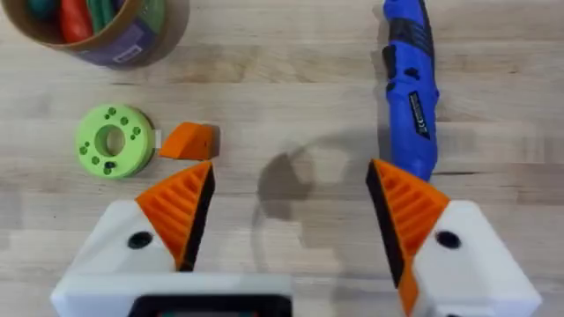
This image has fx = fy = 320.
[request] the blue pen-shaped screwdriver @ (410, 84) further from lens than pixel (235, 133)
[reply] Nope
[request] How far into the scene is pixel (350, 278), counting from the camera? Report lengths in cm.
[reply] About 37 centimetres
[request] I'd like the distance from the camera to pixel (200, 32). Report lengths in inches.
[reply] About 16 inches
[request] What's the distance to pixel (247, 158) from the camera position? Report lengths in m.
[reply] About 0.38 metres
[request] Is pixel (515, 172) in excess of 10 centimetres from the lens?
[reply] Yep
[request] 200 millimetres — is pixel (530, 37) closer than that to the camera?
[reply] Nope
